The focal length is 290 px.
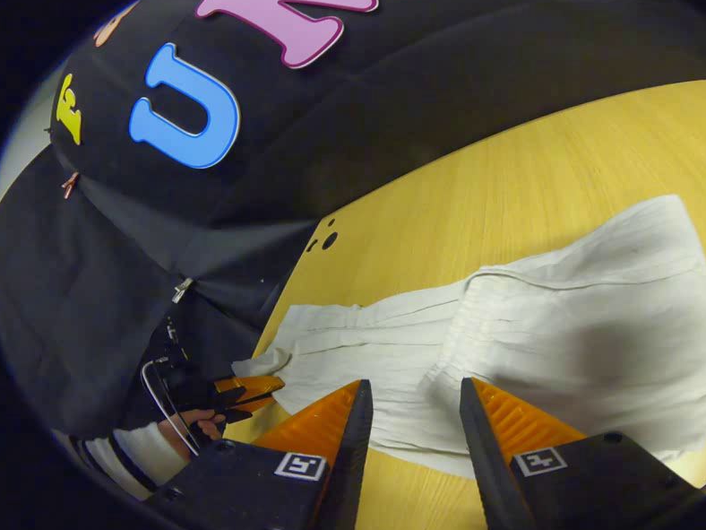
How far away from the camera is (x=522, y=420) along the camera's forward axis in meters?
0.087

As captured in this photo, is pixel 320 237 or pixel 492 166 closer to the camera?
pixel 492 166

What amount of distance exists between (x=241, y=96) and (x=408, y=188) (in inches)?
14.56

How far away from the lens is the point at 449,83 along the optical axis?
1.090ft

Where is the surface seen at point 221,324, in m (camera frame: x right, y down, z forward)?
(-0.529, 0.259, 1.037)

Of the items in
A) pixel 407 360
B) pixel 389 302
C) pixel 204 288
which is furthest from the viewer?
pixel 204 288

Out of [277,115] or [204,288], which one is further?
[204,288]

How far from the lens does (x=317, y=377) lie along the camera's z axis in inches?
14.48

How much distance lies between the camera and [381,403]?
0.253m

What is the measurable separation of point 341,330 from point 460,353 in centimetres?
18.8

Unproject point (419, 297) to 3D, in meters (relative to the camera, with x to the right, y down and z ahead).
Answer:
(0.073, 0.041, 0.311)

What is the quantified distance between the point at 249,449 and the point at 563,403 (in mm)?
187

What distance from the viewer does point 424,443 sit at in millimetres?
190

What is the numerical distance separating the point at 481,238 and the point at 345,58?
34.9 centimetres

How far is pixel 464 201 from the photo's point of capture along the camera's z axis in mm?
371

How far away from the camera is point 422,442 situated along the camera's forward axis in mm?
192

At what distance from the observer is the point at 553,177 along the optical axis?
272 millimetres

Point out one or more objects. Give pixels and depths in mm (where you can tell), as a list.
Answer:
- striped sleeve (133,456)
- wooden table (551,173): 276 mm
